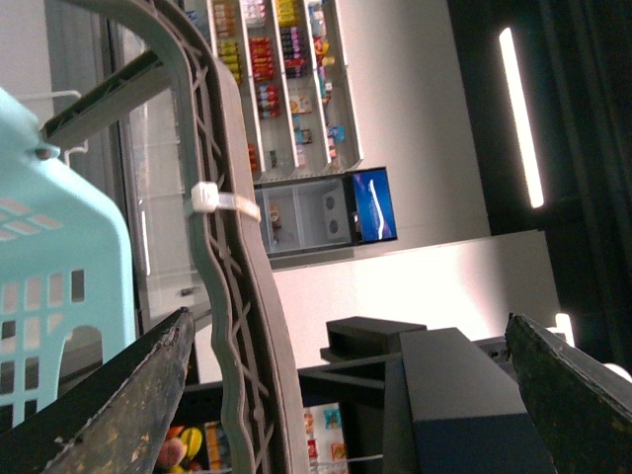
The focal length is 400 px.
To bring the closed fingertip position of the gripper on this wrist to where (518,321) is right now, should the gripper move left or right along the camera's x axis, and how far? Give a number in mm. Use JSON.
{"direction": "right", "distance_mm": 42}

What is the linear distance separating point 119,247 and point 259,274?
23.0 cm

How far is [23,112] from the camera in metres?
0.194

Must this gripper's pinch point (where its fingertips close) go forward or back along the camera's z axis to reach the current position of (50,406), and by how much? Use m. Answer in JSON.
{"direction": "back", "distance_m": 0.036}

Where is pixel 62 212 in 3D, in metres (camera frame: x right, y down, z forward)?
(-0.165, -0.018, 0.255)

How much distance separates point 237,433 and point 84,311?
9.46 inches

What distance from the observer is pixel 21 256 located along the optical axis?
0.920 ft

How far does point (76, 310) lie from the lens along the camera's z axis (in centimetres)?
28.8

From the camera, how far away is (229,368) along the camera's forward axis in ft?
0.343

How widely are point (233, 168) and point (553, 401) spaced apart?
4.01 inches

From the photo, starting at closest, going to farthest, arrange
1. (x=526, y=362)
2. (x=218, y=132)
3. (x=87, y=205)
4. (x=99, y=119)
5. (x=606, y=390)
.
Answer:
(x=606, y=390) → (x=526, y=362) → (x=218, y=132) → (x=99, y=119) → (x=87, y=205)

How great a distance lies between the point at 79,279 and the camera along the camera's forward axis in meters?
0.296

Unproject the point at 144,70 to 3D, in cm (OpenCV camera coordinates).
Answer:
(-7.5, -7.5, 17.2)

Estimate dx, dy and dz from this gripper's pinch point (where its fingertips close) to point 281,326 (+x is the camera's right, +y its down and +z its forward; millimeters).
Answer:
(-19, 5, 19)

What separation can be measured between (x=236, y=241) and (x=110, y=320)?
0.741 feet

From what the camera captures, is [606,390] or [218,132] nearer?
[606,390]

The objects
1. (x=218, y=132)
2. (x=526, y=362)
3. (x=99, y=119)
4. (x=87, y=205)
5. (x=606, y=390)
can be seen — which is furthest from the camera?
(x=87, y=205)

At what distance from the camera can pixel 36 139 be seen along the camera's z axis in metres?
0.199

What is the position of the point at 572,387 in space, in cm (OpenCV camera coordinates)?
(5.1, 2.9, 7.8)

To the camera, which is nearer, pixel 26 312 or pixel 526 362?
pixel 526 362

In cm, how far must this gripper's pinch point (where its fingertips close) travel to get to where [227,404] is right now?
3.9

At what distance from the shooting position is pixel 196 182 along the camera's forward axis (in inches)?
4.34

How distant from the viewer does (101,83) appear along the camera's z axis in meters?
0.189

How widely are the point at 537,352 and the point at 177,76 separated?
12.5 cm

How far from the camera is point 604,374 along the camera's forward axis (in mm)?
75

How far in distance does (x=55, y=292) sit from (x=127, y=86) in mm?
189
